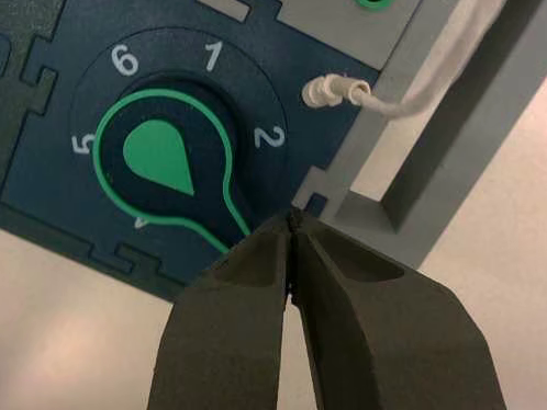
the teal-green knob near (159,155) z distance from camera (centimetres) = 13.5
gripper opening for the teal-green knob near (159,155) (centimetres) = 4.1
